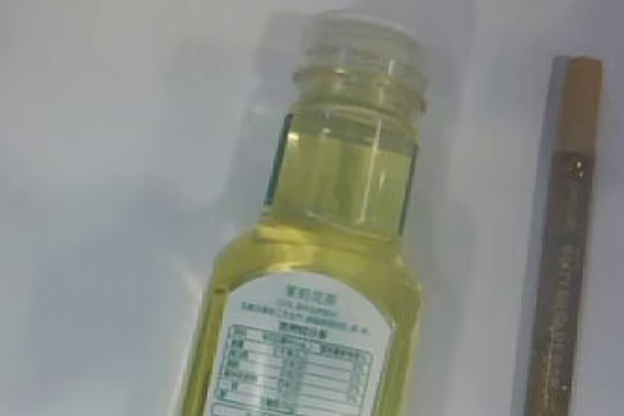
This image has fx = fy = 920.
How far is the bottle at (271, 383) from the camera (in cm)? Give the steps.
Real size ≈ 5.8 cm
Edge pixels: (189, 367), (403, 409)
Size in the image = √((403 − 189)² + (409 − 367)²) = 218 px
Depth = focal length × real size / size in the image = 920 × 5.8 / 218 = 24.5 cm
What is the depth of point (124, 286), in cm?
29.6
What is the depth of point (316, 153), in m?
0.258
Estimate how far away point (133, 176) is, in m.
0.298
